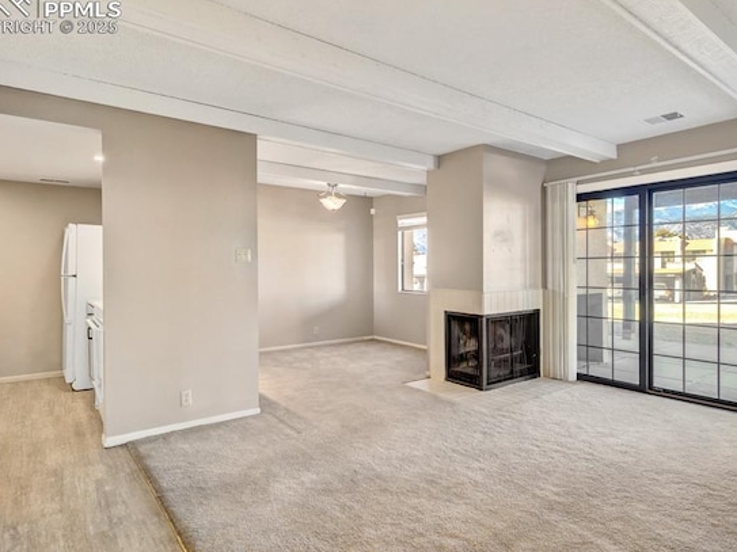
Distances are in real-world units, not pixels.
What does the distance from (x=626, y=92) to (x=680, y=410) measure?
2.86 metres

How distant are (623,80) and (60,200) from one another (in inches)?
239

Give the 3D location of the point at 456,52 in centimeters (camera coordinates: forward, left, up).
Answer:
(283, -55, 139)

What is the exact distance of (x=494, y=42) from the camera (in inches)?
106

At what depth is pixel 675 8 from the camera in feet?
6.86

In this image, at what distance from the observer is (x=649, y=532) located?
7.29ft

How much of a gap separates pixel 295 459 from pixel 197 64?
2.67 m

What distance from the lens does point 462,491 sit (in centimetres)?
268

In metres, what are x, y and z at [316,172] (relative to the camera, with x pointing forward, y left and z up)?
(6.02, 0.67, 1.35)

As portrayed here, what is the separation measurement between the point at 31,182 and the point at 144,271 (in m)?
3.03

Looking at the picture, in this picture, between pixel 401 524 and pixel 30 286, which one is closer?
pixel 401 524

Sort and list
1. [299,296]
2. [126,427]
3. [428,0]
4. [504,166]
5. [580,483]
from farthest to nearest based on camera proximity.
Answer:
1. [299,296]
2. [504,166]
3. [126,427]
4. [580,483]
5. [428,0]

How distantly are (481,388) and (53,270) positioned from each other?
5.20m

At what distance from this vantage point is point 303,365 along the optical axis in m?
6.18

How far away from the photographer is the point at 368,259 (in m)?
8.47

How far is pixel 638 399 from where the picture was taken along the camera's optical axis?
4.46 metres

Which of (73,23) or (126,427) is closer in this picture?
(73,23)

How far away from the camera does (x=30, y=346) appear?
554cm

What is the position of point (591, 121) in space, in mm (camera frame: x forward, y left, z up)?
(4130, -2044, 1418)

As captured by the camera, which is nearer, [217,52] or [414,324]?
[217,52]

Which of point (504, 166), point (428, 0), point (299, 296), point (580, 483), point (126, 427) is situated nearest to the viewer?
point (428, 0)

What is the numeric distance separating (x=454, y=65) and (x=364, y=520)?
2.80 meters

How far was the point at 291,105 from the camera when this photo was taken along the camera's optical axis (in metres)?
3.66
